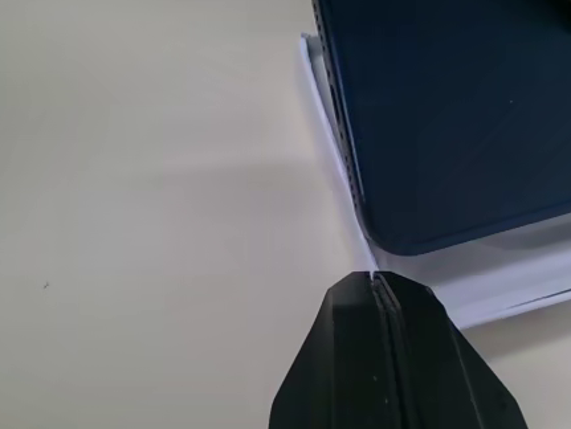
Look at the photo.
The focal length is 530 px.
(1) camera to the surface at (354, 379) distance pls
[A] 18 mm
[B] 63 mm
[C] 33 mm
[D] 120 mm
Solution: [B] 63 mm
(2) Of the surface at (355, 109) and the surface at (427, 339), which one is farther from the camera?
[A] the surface at (427, 339)
[B] the surface at (355, 109)
Solution: [B] the surface at (355, 109)
(3) I need to know which of the surface at (294, 425) and the surface at (368, 48) is farther from the camera.
[A] the surface at (294, 425)
[B] the surface at (368, 48)
Solution: [B] the surface at (368, 48)
(4) i need the depth for the surface at (243, 208)
[A] 208 mm
[B] 139 mm
Solution: [B] 139 mm
